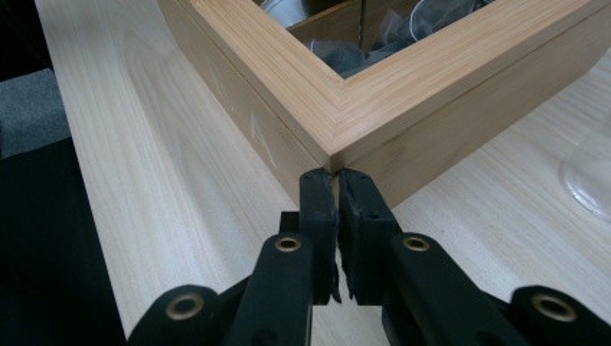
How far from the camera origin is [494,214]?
0.17 m

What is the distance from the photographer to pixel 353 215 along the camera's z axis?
2.92 inches

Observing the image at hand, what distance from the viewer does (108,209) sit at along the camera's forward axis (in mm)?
191

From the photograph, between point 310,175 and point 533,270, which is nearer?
point 310,175

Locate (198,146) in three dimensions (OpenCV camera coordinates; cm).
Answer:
(-7.2, -1.8, 21.2)

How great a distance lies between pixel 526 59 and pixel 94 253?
0.31 meters

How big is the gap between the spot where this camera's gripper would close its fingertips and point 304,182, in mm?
29

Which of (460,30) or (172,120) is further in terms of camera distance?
(172,120)

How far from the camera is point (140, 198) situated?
0.635 ft

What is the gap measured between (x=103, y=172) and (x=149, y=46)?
135 millimetres

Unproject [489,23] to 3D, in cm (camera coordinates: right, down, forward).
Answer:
(7.3, -5.9, 12.3)

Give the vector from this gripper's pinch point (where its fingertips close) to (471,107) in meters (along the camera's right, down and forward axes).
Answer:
(0.058, -0.032, 0.012)

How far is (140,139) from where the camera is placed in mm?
220

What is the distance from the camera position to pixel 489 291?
0.489 ft

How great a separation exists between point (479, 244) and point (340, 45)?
125 millimetres

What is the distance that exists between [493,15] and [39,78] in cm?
164.7

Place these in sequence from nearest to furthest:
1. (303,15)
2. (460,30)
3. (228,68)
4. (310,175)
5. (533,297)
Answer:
(533,297), (310,175), (460,30), (228,68), (303,15)

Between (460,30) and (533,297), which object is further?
(460,30)

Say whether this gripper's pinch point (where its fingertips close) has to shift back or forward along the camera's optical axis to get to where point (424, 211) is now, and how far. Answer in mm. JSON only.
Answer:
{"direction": "forward", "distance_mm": 62}

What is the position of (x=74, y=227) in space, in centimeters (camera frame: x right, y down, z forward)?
(-19.5, 4.6, 26.2)

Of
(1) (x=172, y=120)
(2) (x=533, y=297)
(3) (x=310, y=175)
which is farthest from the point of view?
(1) (x=172, y=120)

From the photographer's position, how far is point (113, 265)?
17.1 centimetres

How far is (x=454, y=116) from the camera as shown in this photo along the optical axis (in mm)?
117

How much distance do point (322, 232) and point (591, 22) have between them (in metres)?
0.17

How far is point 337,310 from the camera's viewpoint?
0.492ft

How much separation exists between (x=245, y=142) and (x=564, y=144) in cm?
20.1

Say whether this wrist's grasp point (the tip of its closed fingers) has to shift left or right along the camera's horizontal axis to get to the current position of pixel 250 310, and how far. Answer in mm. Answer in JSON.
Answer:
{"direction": "left", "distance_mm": 18}
